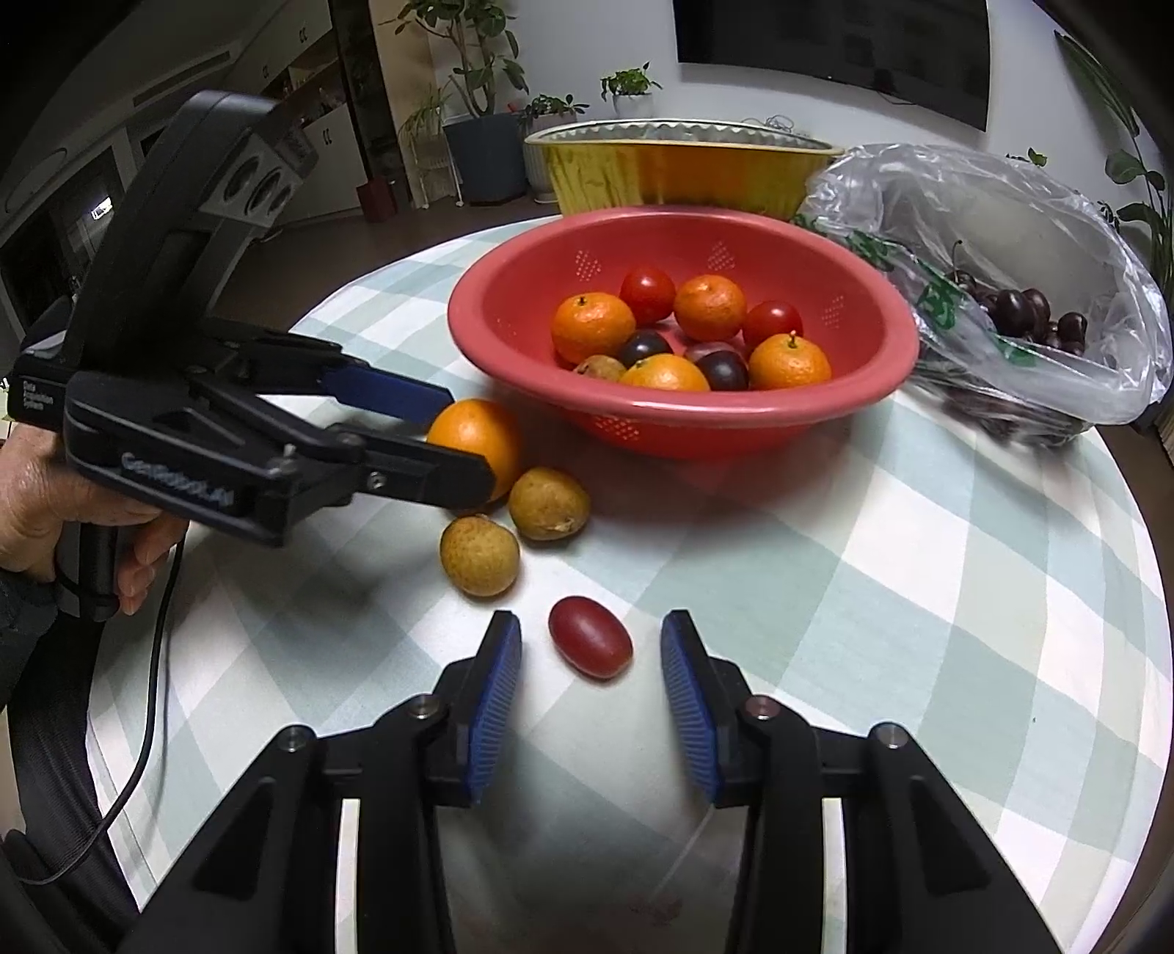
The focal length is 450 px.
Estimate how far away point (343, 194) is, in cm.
250.8
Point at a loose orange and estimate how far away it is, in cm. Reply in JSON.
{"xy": [478, 444], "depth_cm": 14.8}
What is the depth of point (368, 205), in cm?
220.7
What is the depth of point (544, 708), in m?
0.124
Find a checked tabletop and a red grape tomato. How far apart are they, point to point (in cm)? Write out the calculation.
Checked tabletop: pixel (916, 587), depth ≈ 13.1 cm
Red grape tomato: pixel (591, 646), depth ≈ 12.0 cm
Difference across the image ≈ 12.0 cm
Depth difference = 13.1 - 12.0 = 1.1 cm
Distance = √(difference across the image² + depth difference²) = √(12.0² + 1.1²) = 12.1 cm
